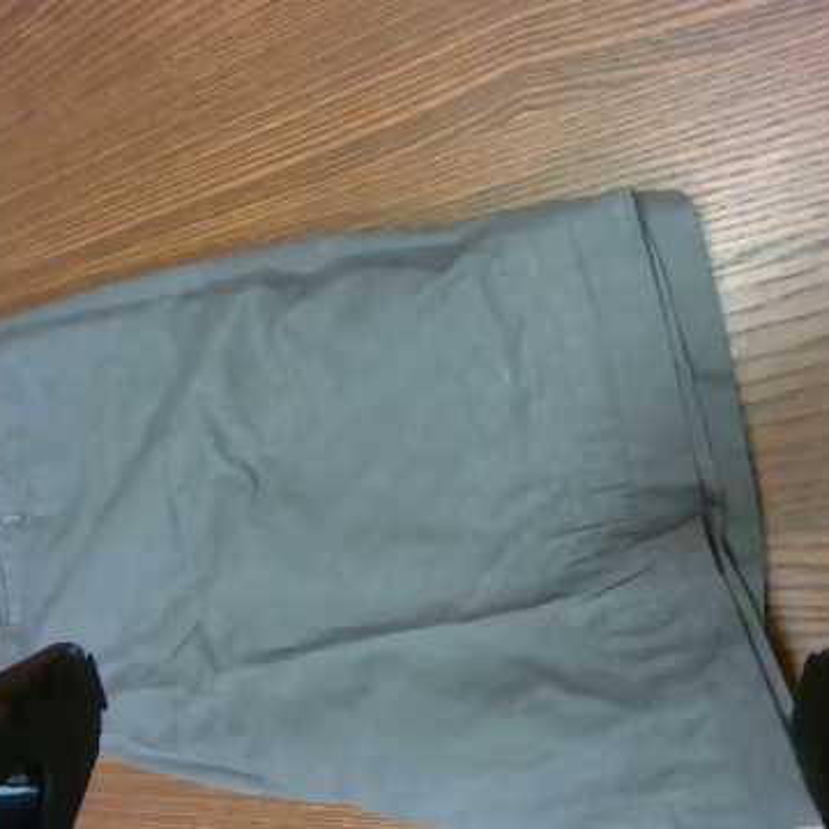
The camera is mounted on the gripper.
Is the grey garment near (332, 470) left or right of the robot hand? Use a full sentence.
Relative to the end effector, the grey garment near (332, 470) falls on the left.
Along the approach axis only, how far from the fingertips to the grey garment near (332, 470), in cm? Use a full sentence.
Depth-wise, along the approach, the grey garment near (332, 470) lies in front of the fingers by 25.7 cm.
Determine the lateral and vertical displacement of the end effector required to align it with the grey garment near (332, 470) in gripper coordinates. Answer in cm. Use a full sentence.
Aligning the claw with the grey garment near (332, 470) in the gripper frame takes 5.9 cm to the left and 11.2 cm down.
